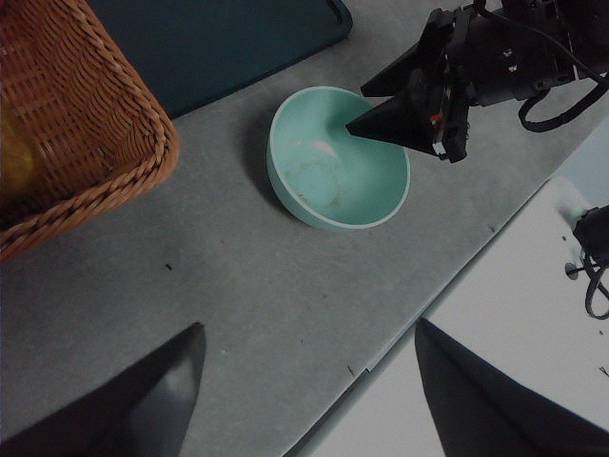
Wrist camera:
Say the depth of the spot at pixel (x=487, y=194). Roughly 46.1 centimeters
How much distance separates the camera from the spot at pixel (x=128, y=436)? Roughly 8.1 centimeters
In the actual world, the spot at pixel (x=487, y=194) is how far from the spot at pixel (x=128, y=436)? Roughly 44.6 centimeters
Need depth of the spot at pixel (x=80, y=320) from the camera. Roughly 27.7 centimeters
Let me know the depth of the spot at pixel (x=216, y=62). Roughly 37.2 centimeters
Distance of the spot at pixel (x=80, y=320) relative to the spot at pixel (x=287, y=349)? Roughly 14.1 centimeters
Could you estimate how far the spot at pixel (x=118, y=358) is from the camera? Roughly 27.9 centimeters
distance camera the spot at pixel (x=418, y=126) Roughly 32.0 centimeters
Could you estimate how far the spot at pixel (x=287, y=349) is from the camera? Roughly 32.4 centimeters
